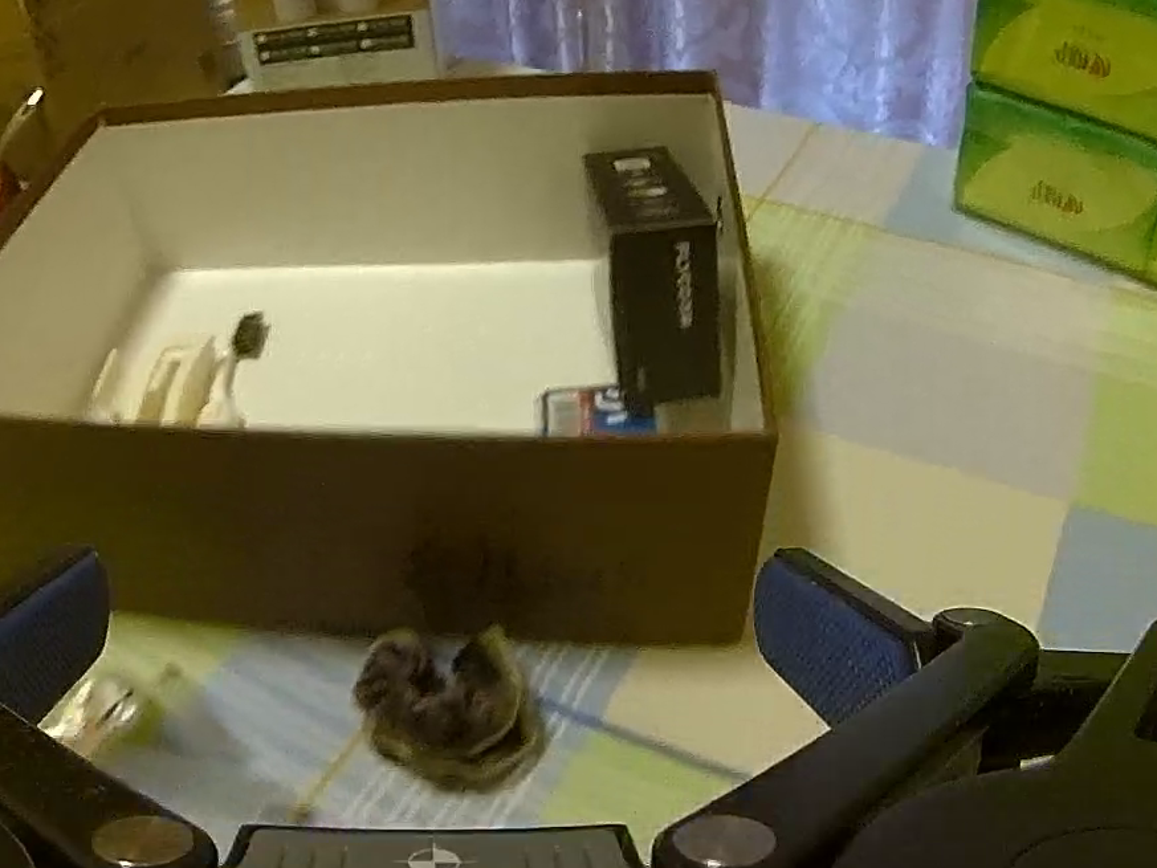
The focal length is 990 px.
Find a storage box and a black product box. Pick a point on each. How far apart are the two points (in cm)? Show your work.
Storage box: at (408, 235), depth ≈ 55.3 cm
Black product box: at (667, 294), depth ≈ 38.9 cm
Offset in the image plane ≈ 11.3 cm
Depth offset = 55.3 − 38.9 = 16.4 cm
Total distance = √(offset in the image plane² + depth offset²) = √(11.3² + 16.4²) = 19.9 cm
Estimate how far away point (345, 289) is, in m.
0.56
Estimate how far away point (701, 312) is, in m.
0.39
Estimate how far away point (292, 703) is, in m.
0.36
